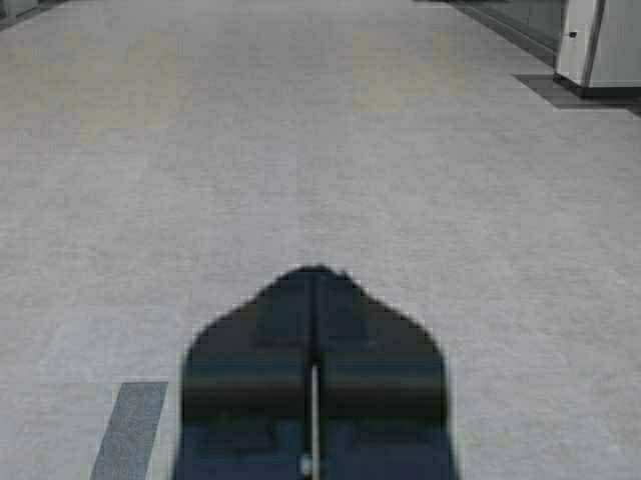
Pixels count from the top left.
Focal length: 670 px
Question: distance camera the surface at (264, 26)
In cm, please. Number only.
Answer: 693.3

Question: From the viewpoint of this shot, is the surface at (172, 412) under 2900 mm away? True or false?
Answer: True.

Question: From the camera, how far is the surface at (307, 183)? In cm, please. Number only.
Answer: 307.9

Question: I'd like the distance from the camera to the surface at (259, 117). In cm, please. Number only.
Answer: 400.3

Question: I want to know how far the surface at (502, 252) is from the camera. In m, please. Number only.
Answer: 2.488

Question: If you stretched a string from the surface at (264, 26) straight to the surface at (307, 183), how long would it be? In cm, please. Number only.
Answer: 440.7

